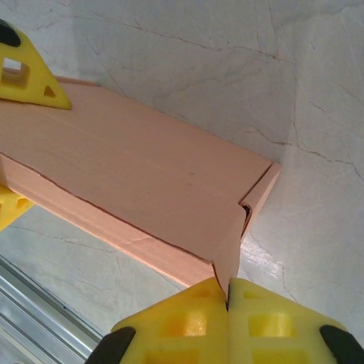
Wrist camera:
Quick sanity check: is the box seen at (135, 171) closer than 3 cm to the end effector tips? no
